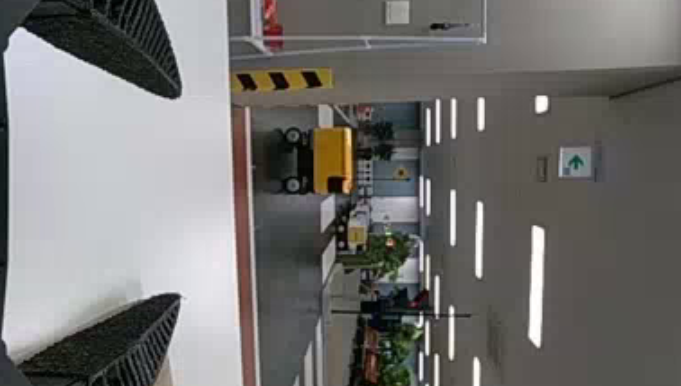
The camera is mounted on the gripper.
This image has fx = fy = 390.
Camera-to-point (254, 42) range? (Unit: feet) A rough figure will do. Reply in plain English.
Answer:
Depth: 6 ft.
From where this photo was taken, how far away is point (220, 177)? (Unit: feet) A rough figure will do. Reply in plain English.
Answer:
Point (220, 177) sits about 2 ft away.
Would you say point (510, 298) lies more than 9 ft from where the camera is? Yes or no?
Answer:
Yes
